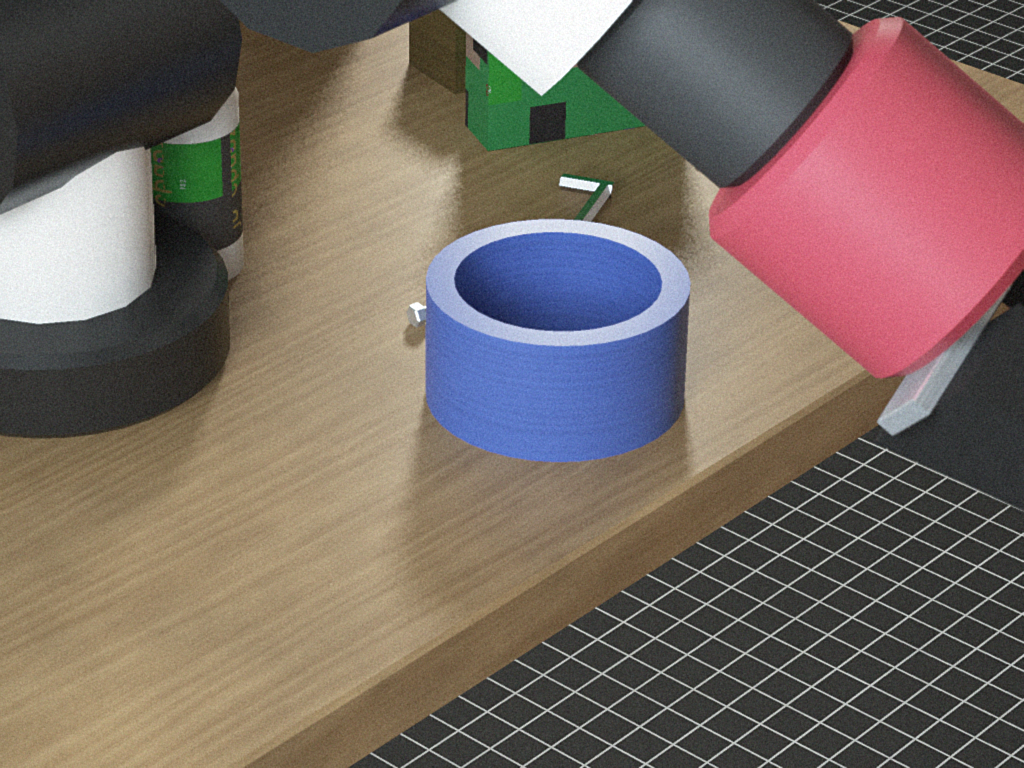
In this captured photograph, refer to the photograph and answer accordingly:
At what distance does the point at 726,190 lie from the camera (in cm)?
78.7

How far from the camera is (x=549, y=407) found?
3.537 feet

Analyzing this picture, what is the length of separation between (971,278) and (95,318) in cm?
44.3

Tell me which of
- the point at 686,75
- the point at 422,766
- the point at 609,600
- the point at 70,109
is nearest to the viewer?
the point at 686,75

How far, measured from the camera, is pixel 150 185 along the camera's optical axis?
1.117 metres

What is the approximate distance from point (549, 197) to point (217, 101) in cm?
20.7

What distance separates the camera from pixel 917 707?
1.972 metres

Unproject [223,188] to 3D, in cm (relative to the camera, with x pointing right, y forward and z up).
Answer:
(-11.2, 118.1, 7.6)

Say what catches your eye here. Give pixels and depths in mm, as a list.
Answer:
- hex key [588, 188]: 1269 mm

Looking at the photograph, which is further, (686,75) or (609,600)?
(609,600)

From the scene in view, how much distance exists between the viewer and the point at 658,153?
1.307 m

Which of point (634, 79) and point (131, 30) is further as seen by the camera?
point (131, 30)

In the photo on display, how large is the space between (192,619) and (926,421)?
323mm

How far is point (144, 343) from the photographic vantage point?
1091mm

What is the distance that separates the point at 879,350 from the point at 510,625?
28.8 centimetres

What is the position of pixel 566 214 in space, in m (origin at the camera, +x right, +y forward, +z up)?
(0.023, 1.256, 0.070)

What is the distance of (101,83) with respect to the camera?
3.433 ft

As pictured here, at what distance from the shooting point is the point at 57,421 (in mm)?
1090
